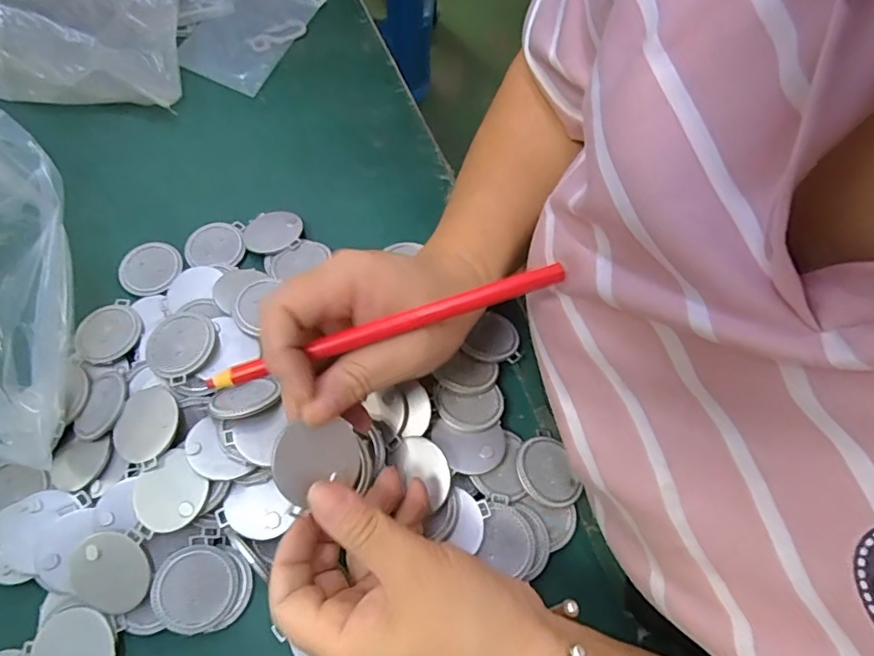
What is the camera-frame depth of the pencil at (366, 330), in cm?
23.1
